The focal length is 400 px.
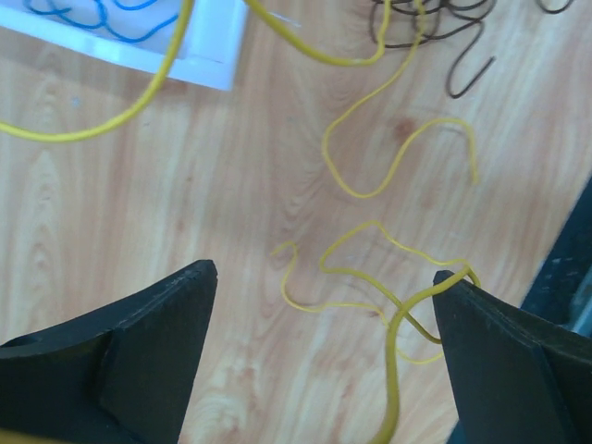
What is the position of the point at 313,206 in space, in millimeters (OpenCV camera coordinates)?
(12, -11, 282)

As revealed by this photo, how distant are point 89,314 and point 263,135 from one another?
0.201m

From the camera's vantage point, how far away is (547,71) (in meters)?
0.222

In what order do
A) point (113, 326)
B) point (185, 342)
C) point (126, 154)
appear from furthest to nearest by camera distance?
point (126, 154), point (185, 342), point (113, 326)

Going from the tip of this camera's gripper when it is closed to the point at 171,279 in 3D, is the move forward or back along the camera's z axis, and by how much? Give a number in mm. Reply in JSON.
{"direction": "back", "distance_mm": 21}

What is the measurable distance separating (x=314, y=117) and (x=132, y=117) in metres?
0.139

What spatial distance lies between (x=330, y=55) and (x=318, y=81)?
1.8cm

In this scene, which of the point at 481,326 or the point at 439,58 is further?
the point at 439,58

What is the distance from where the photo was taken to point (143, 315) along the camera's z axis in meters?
0.098

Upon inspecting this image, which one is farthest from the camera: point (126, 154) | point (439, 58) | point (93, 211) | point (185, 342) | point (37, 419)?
point (93, 211)

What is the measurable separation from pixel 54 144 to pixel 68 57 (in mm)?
69

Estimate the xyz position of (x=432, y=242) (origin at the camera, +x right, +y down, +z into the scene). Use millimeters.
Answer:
(92, 14, 264)

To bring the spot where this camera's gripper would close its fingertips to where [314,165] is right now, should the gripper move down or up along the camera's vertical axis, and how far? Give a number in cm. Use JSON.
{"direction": "up", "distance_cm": 5.9}

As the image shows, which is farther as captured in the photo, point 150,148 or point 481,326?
point 150,148

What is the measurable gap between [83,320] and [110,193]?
0.257 metres

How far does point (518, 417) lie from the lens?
0.263 ft

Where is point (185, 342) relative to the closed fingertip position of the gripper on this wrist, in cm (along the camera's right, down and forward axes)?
(-4.4, 1.7, -2.4)

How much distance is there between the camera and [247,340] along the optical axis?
0.324 meters

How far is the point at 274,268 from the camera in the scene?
30.2 centimetres

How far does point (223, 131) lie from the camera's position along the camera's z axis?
0.288 meters

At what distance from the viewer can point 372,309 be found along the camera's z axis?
28.8cm

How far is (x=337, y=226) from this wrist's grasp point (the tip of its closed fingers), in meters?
0.134

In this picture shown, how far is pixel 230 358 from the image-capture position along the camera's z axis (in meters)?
0.332

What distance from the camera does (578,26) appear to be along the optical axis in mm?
213

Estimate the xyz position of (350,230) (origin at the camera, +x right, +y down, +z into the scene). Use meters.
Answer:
(0.038, 0.006, 0.279)

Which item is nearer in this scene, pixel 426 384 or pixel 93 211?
pixel 426 384

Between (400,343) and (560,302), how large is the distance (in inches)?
4.51
